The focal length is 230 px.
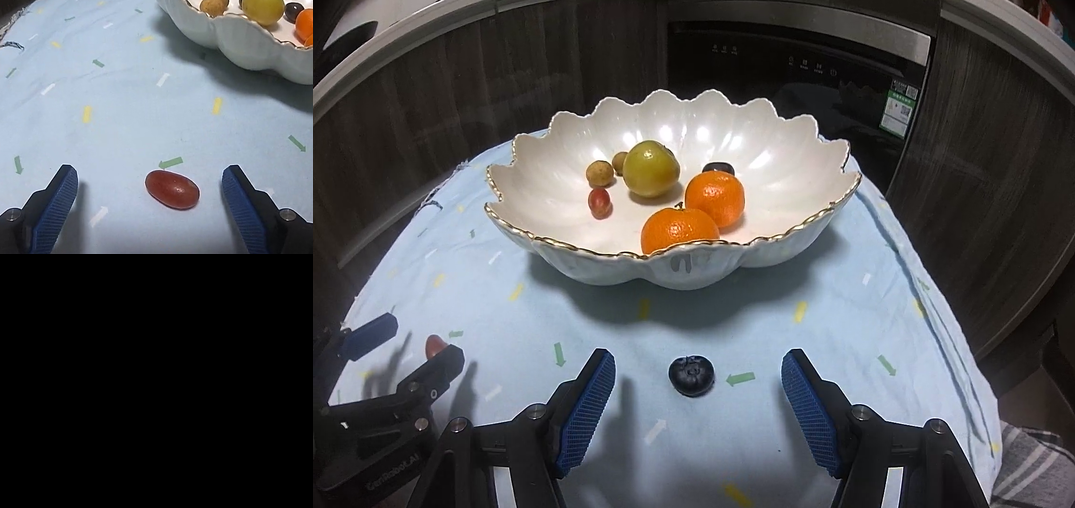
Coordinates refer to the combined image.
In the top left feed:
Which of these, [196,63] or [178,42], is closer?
[196,63]

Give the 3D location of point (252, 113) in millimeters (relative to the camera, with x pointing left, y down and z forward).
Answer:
(-70, -9, 160)

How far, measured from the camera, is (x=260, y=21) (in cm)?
21.3

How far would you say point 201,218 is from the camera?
118 mm

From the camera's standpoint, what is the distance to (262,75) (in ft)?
0.600

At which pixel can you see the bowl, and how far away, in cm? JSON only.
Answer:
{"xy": [247, 46], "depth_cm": 13.3}

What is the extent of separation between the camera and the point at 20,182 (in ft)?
0.429

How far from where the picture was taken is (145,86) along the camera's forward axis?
18.1 centimetres

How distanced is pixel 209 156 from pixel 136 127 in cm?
5.2

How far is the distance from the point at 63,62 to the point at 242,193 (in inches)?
7.58

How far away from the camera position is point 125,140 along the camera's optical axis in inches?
5.95

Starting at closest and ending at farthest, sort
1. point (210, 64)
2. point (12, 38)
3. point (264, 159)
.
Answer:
point (264, 159)
point (210, 64)
point (12, 38)

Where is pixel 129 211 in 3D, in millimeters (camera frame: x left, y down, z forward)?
(15, 47, 122)

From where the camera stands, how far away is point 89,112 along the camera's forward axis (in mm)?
167

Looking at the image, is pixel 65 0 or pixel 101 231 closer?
pixel 101 231

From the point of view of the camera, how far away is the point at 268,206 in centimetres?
7.8

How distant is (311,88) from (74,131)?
0.200 meters

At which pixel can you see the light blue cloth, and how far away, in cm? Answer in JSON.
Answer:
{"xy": [114, 91], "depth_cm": 17.9}

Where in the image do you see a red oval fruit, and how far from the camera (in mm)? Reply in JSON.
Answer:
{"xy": [172, 189], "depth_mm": 117}

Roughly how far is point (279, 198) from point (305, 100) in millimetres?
93
